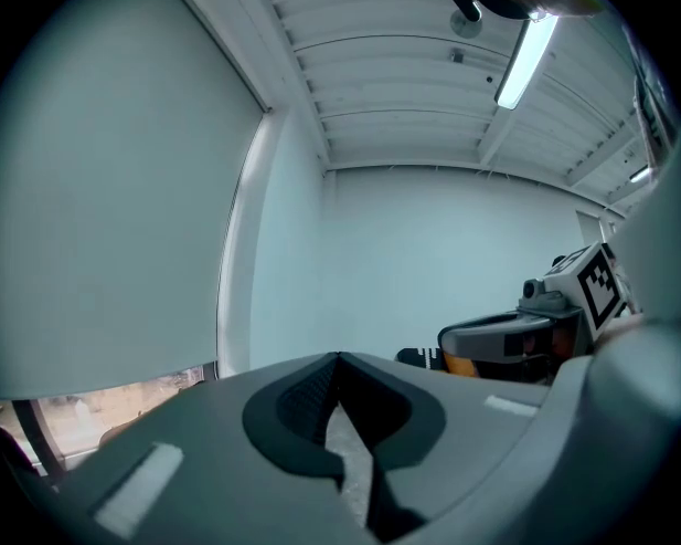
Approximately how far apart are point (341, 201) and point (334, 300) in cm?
108.4

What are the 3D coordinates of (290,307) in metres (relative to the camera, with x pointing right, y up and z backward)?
(-0.338, -0.241, -1.093)

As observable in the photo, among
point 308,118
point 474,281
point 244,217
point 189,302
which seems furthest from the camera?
point 474,281

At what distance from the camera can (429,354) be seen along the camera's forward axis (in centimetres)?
137.2

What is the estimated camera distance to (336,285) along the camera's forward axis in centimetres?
167.5

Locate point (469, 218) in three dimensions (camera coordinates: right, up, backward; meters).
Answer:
(1.440, 0.607, -1.529)

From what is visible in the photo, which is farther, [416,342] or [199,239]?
[416,342]

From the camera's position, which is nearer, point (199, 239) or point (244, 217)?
point (199, 239)

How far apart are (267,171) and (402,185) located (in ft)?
4.84

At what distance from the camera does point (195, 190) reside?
57.9 cm

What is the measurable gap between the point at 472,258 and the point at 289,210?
1.81 meters

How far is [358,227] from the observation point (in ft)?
5.62

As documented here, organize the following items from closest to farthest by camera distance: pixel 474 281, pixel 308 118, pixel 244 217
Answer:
1. pixel 244 217
2. pixel 308 118
3. pixel 474 281

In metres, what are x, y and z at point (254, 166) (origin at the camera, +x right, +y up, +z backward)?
(-0.532, 0.654, -0.857)

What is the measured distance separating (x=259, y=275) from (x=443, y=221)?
179.0cm

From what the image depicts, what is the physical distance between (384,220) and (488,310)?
1469 mm

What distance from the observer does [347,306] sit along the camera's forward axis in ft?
5.36

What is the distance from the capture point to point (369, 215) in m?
1.71

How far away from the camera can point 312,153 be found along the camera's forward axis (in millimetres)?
1429

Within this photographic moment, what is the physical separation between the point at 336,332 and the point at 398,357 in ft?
2.20

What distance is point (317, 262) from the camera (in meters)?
1.64

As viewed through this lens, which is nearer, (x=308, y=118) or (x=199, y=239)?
(x=199, y=239)

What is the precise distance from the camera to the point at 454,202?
62.10 inches
